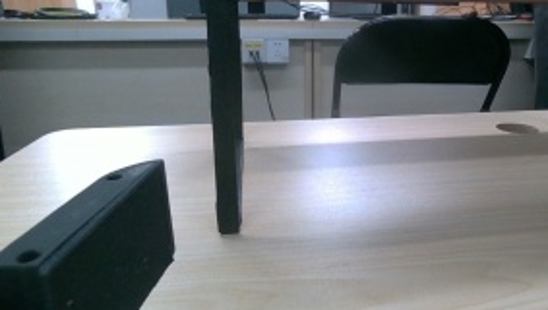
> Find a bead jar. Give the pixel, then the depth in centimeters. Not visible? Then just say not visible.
not visible
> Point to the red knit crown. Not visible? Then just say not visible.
not visible
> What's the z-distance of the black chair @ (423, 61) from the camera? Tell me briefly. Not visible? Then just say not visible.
About 96.6 cm from the camera.
